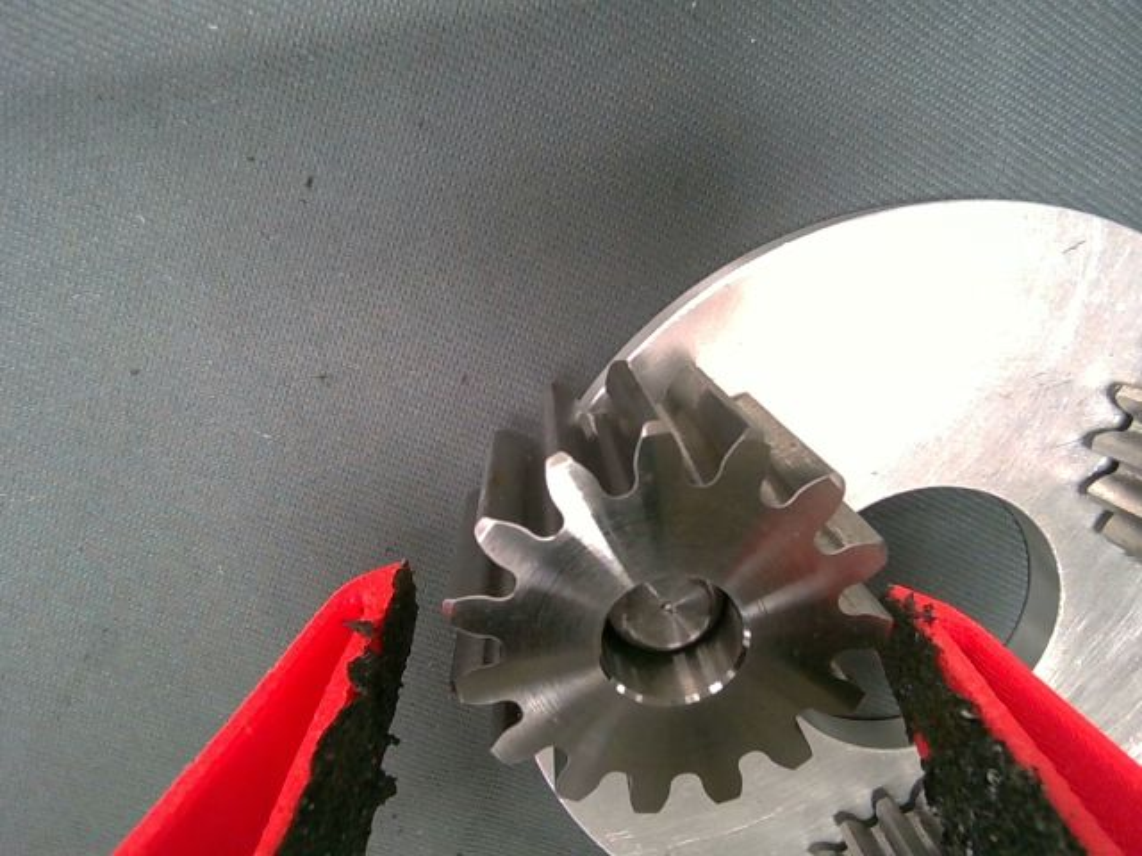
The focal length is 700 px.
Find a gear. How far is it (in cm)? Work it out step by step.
Pixel: (675, 605)
Edges: (477, 535), (849, 650)
Apparent size = sqrt((849 - 477)^2 + (650 - 535)^2) = 389 px
Physical size: about 4.6 cm
Depth = focal length * physical size / apparent size = 700 * 4.6 / 389 = 8.3 cm
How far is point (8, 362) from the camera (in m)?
0.101
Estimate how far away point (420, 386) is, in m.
0.108
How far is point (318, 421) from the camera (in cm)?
10.8
